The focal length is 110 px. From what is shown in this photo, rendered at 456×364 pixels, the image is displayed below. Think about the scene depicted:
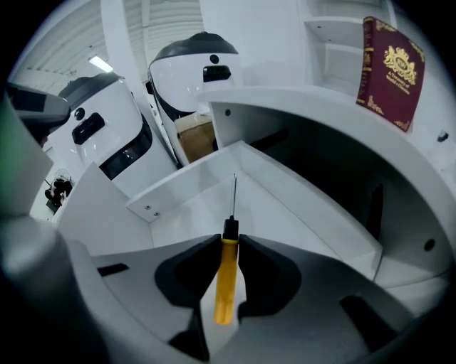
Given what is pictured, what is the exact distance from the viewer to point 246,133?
0.28 m

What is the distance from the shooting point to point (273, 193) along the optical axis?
22.2cm

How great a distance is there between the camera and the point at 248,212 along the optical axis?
0.694 feet

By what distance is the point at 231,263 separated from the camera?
0.318 feet

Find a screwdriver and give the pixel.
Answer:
(227, 280)

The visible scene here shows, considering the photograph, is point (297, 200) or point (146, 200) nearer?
point (297, 200)

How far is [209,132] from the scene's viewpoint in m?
0.33

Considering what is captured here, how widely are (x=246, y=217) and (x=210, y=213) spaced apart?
7.7cm

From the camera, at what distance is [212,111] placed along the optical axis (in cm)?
20.0

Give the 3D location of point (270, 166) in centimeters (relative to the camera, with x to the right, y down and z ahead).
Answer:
(7.7, -2.6, 19.3)

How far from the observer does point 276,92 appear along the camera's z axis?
67 millimetres

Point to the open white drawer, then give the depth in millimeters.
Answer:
(207, 200), 247 millimeters

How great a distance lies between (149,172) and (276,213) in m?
0.69

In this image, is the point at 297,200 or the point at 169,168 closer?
the point at 297,200

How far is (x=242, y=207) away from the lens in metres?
0.22

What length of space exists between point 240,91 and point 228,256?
0.17 m

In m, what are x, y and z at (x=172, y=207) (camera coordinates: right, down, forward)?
(-0.141, 0.067, 0.242)

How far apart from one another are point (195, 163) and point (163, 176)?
0.57 metres

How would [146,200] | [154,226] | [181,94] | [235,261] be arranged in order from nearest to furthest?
[235,261] < [146,200] < [154,226] < [181,94]
